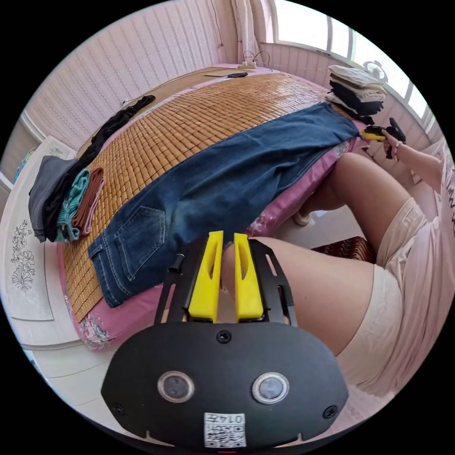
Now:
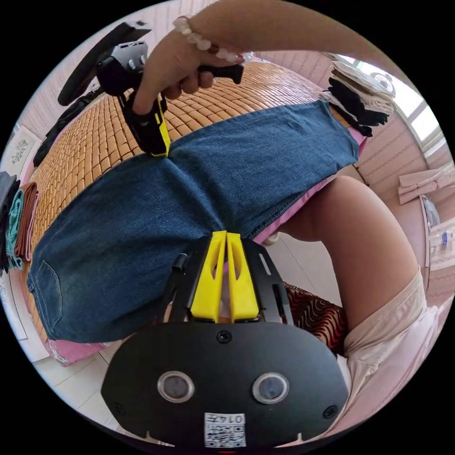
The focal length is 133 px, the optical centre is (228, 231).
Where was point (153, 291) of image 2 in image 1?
[250, 212]
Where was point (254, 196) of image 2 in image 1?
[296, 164]
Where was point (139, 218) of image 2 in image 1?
[238, 174]
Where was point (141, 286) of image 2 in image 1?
[243, 209]
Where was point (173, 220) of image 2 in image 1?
[259, 174]
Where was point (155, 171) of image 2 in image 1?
[241, 152]
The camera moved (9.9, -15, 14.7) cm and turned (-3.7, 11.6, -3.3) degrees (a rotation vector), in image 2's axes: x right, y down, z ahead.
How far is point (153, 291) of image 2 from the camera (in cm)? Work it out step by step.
In image 1: (250, 212)
Lens distortion: too large to triangulate
Depth ≈ 16.3 cm
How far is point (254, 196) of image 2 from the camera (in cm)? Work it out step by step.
In image 1: (296, 164)
Lens distortion: too large to triangulate
Depth ≈ 20.2 cm
